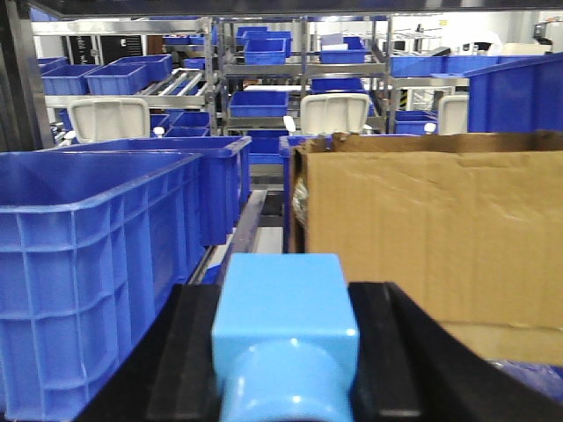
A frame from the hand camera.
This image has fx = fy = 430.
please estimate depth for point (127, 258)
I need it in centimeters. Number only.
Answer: 40
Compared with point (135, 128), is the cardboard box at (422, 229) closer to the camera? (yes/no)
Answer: yes
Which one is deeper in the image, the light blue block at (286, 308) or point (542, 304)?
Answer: point (542, 304)
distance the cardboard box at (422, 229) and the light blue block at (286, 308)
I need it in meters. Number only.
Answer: 0.33
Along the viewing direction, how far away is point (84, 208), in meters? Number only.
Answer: 0.30
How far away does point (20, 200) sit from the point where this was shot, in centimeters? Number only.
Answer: 70
